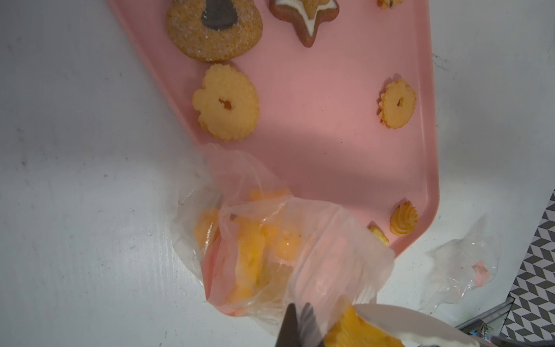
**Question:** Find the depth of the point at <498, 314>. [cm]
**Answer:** 54.2

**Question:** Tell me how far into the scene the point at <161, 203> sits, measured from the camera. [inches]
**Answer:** 5.7

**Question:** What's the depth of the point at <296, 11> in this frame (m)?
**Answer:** 0.146

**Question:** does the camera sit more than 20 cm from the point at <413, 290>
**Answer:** yep

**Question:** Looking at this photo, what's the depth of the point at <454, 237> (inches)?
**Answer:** 13.1

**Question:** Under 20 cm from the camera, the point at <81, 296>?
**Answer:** yep

